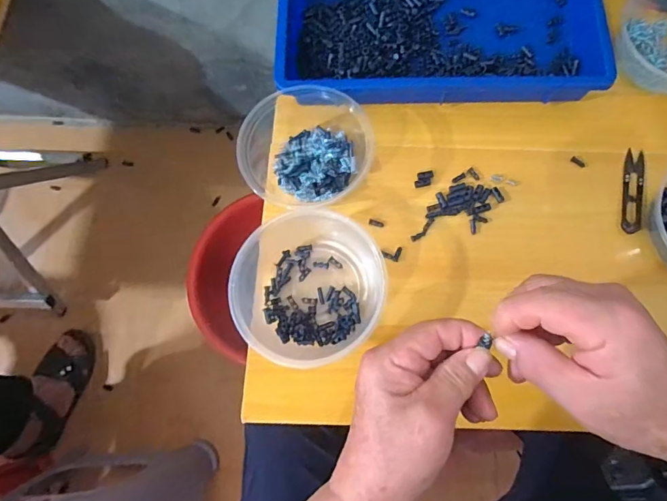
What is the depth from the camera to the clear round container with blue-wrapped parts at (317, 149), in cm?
46.5
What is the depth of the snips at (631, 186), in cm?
48.1
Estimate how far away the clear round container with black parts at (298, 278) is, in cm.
43.0
